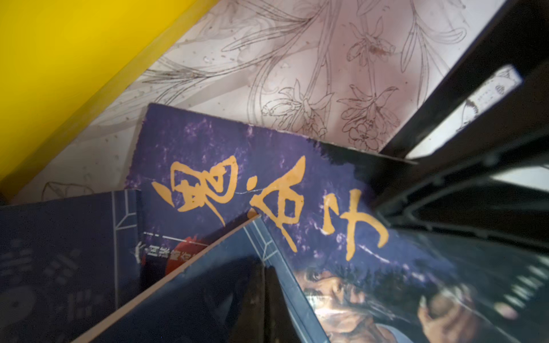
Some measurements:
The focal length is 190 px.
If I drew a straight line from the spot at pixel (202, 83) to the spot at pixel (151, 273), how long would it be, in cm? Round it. 11 cm
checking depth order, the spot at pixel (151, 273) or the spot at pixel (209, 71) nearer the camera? The spot at pixel (151, 273)
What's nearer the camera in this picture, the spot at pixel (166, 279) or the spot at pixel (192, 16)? The spot at pixel (166, 279)
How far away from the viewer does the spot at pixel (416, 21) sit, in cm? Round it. 16 cm
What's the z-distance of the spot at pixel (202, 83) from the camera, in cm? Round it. 13 cm
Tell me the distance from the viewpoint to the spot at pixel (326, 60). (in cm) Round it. 14 cm
